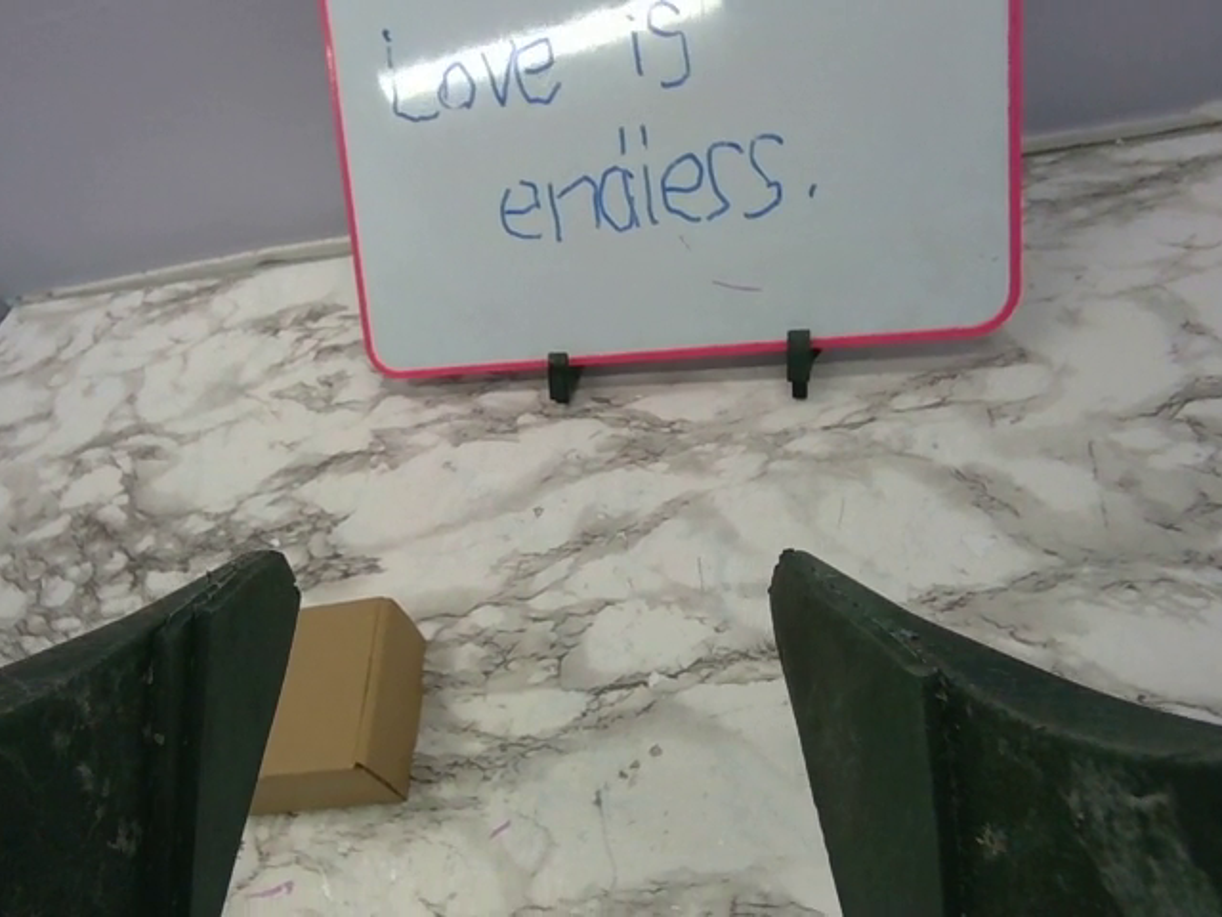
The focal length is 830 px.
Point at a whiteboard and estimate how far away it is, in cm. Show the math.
Pixel: (663, 180)
Edges: (346, 188), (1018, 188)
Size in pixels = 1018 - 346 = 672 px
Physical size ≈ 41.7 cm
Distance = focal length * physical size / size in pixels = 830 * 41.7 / 672 = 51.5 cm
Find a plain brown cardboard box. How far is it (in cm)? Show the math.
Pixel: (337, 759)
Edges: (328, 807), (361, 601)
Size in pixels = sqrt((361 - 328)^2 + (807 - 601)^2) = 209 px
Physical size ≈ 10.3 cm
Distance = focal length * physical size / size in pixels = 830 * 10.3 / 209 = 40.9 cm
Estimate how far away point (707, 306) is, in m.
0.509
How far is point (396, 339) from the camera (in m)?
0.587
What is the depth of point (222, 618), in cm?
11.8
